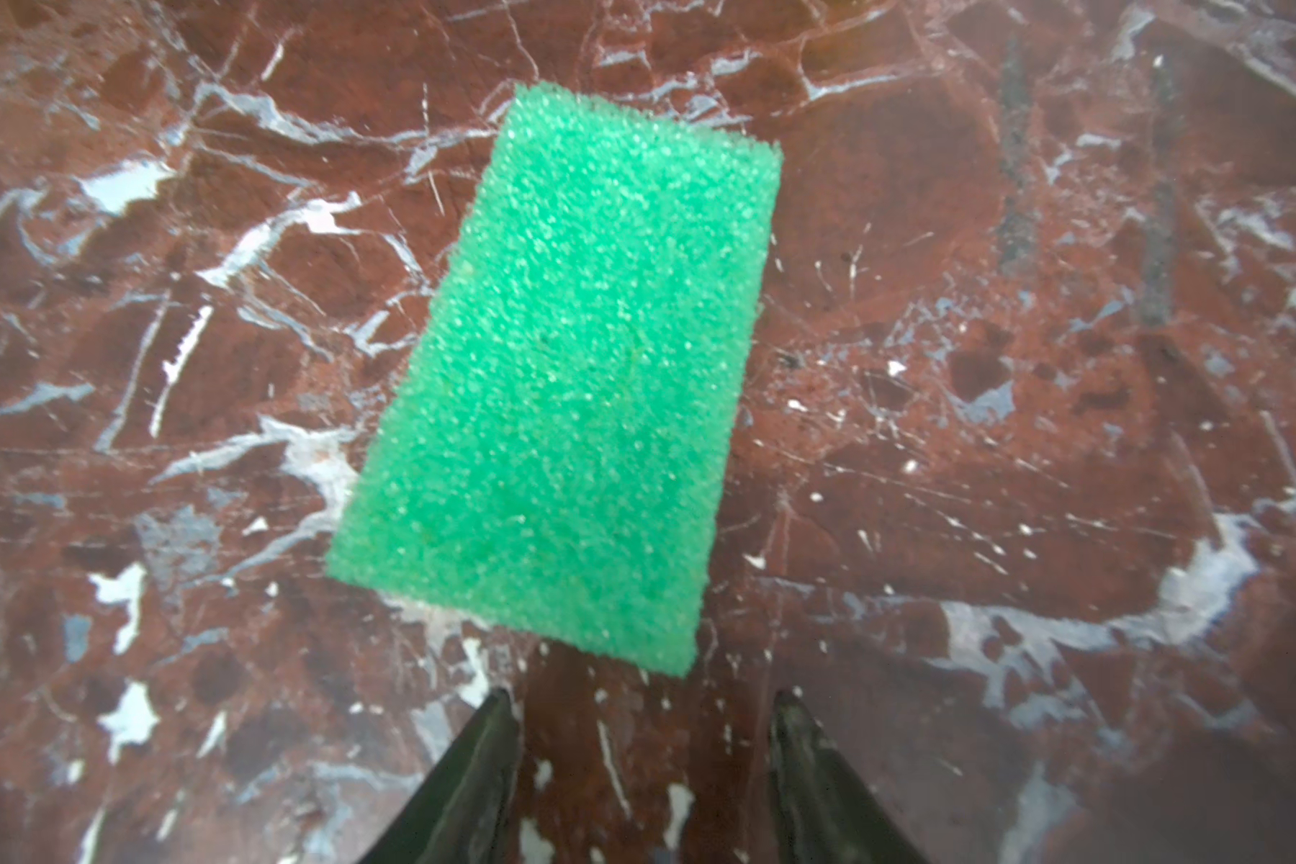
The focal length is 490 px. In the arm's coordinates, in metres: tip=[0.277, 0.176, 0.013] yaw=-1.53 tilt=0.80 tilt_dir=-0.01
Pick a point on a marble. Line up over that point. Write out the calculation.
Marble: at (1030, 550)
Going straight down, the gripper lands at: (639, 706)
Gap right in the image ≈ 0.093 m
Gap up in the image ≈ 0.031 m
Image right, in the arm's axes = (cos(yaw), sin(yaw)) = (cos(-1.53), sin(-1.53)) = (0.041, -0.999)
Image up, in the arm's axes = (-sin(yaw), cos(yaw)) = (0.999, 0.041)
Move = gap right × image right + gap up × image up = 0.093 × (0.041, -0.999) + 0.031 × (0.999, 0.041) = (0.035, -0.092) m
Goal = tip + move = (0.277, 0.176) + (0.035, -0.092) = (0.312, 0.084) m
Distance to move = √(0.035² + (-0.092)²) = 0.098 m
Already lined up (within 0.02 m)? 0.098 ≥ 0.02, so no
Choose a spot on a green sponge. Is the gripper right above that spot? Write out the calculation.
Green sponge: at (536, 499)
Going straight down, the gripper lands at: (639, 706)
Gap right in the image ≈ -0.022 m
Gap up in the image ≈ 0.036 m
Image right, in the arm's axes = (cos(yaw), sin(yaw)) = (cos(-1.53), sin(-1.53)) = (0.041, -0.999)
Image up, in the arm's axes = (-sin(yaw), cos(yaw)) = (0.999, 0.041)
Move = gap right × image right + gap up × image up = -0.022 × (0.041, -0.999) + 0.036 × (0.999, 0.041) = (0.035, 0.023) m
Goal = tip + move = (0.277, 0.176) + (0.035, 0.023) = (0.312, 0.199) m
Distance to move = √(0.035² + 0.023²) = 0.042 m
Lined up (within 0.02 m)? 0.042 ≥ 0.02, so no
